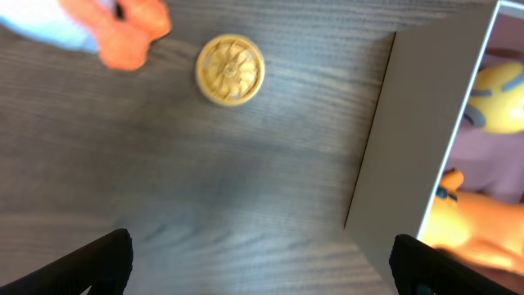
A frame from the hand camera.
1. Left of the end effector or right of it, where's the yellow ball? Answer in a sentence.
Pretty sure it's right.
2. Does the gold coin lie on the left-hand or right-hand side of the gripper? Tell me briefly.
Confirmed: left.
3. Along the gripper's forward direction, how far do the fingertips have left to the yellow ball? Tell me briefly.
Looks like 125 mm.
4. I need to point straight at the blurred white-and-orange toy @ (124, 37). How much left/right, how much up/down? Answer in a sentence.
Move the gripper 86 mm left and 62 mm up.
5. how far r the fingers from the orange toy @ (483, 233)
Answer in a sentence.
The gap is 216 mm.
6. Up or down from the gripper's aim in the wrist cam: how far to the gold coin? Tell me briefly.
38 mm up relative to the gripper axis.
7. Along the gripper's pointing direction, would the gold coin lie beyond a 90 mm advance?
yes
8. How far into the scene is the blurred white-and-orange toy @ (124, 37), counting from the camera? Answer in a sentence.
It's about 164 mm away.
